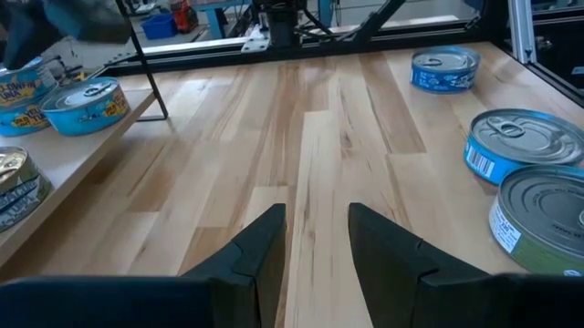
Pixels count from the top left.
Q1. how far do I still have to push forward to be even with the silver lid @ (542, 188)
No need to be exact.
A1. Around 10 centimetres forward.

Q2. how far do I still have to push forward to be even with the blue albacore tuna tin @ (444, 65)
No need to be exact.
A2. Around 31 centimetres forward.

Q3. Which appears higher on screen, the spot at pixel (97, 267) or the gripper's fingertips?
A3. In the frame, the gripper's fingertips appear higher than the spot at pixel (97, 267).

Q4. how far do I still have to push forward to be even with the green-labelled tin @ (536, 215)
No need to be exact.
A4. Around 7 centimetres forward.

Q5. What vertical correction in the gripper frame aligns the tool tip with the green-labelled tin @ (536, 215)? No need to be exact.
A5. Shift 4 centimetres down.

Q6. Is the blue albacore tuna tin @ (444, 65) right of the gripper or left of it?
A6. I'd say right.

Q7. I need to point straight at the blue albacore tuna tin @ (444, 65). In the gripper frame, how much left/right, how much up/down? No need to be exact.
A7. Shift 19 centimetres right and 5 centimetres up.

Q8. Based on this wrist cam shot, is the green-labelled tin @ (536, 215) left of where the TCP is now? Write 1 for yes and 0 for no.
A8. 0

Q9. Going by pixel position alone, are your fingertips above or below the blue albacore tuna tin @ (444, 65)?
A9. The fingertips appear below the blue albacore tuna tin @ (444, 65) in the image.

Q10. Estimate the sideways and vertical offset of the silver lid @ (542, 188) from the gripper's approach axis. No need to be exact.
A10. Move the gripper 17 centimetres right and 3 centimetres down.

